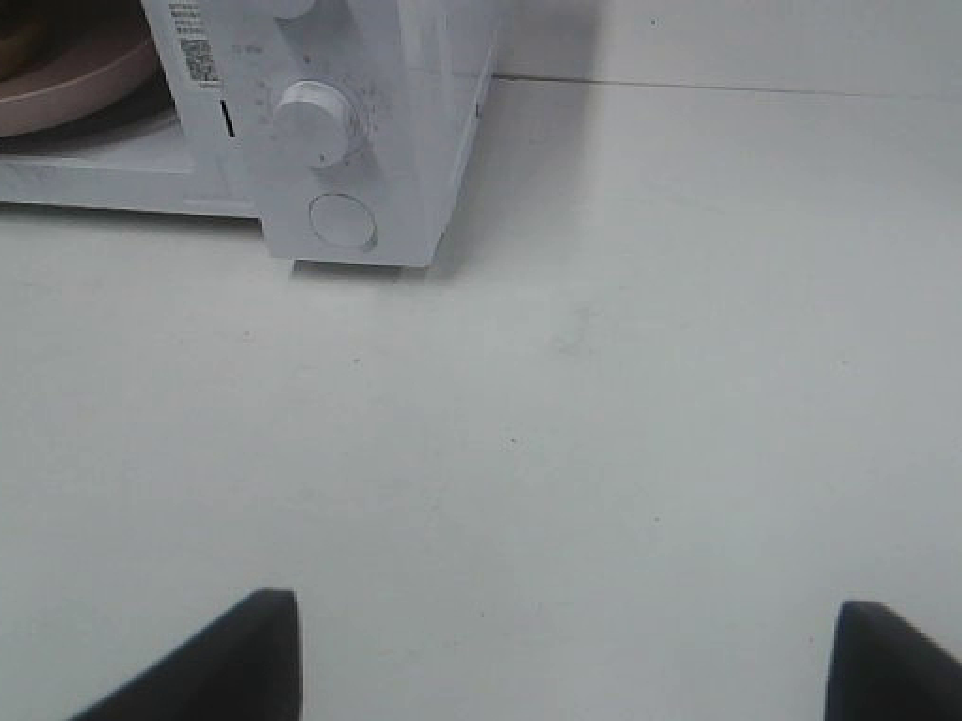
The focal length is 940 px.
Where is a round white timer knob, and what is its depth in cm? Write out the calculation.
Pixel: (317, 123)
Opposite edges: (273, 124), (360, 124)
Size in the image = 360 - 273 = 87 px
Real size: about 4.0 cm
Depth = focal length * real size / size in the image = 940 * 4.0 / 87 = 43.2 cm
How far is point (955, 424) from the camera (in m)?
0.47
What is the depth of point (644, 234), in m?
0.57
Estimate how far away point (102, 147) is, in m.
0.54
